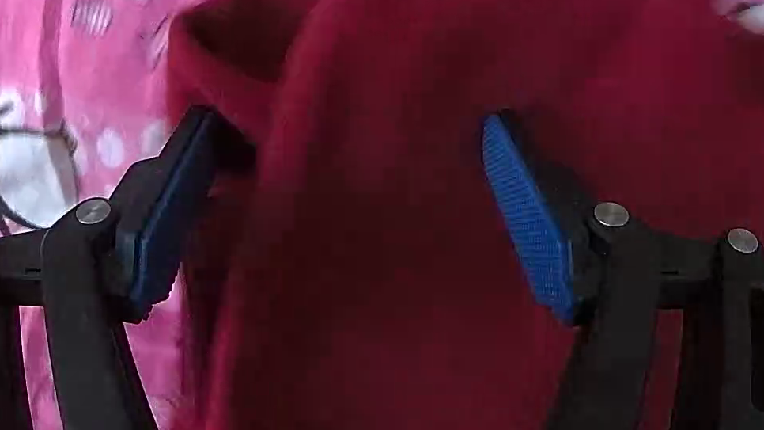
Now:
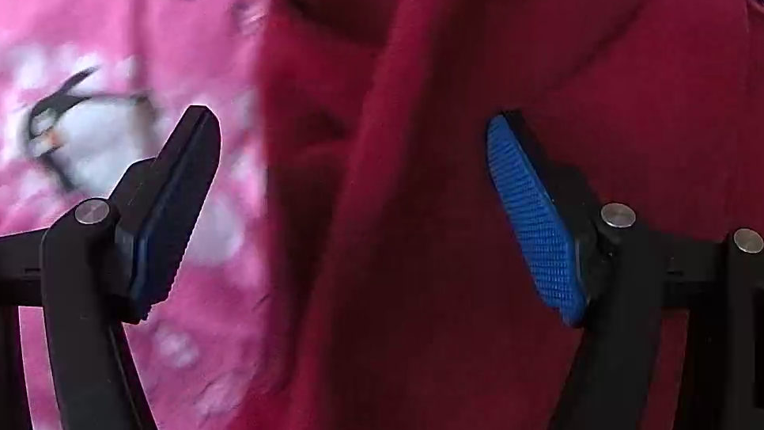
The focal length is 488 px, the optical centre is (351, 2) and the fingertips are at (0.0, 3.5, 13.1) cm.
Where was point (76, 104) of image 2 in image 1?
out of view
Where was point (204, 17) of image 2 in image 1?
[110, 51]
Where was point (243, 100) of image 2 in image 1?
[150, 132]
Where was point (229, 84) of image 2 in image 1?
[136, 116]
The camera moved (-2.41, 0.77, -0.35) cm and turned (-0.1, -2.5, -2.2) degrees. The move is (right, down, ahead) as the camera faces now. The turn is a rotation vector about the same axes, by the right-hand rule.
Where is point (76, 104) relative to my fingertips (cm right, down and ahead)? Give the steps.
In image 1: out of view, so can't triangulate
Estimated depth: about 13.6 cm
Right of the camera: about -8.8 cm
Down from the camera: about 3.3 cm
Offset = (right, down, depth) - fingertips = (-8.8, 3.3, 13.6) - (0.0, 3.5, 13.1) = (-8.8, -0.2, 0.5) cm
Between the fingers? no
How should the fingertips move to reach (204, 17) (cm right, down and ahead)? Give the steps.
In image 1: (110, 51)
Lens distortion: too large to triangulate
Estimated depth: about 14.2 cm
Right of the camera = (x - centre x) * depth / focal length = (204 - 351) * 14.2 / 488 = -4.3 cm
Down from the camera = (y - centre y) * depth / focal length = (17 - 2) * 14.2 / 488 = 0.4 cm
Offset = (right, down, depth) - fingertips = (-4.3, 0.4, 14.2) - (0.0, 3.5, 13.1) = (-4.3, -3.1, 1.1) cm
Between the fingers? no
